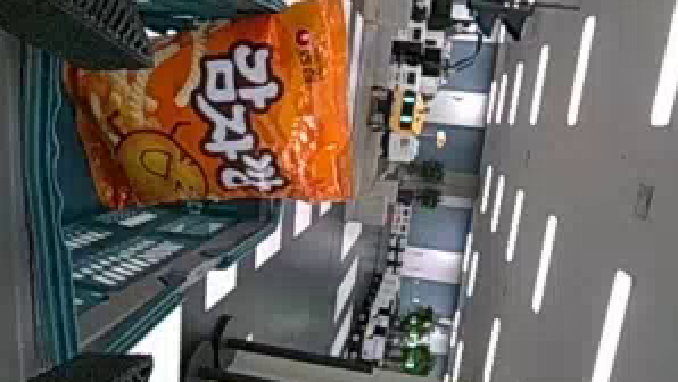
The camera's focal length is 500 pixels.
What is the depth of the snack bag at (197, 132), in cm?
41.9
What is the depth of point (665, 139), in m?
3.507
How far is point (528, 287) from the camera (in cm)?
675.4
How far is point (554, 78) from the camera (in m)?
7.128
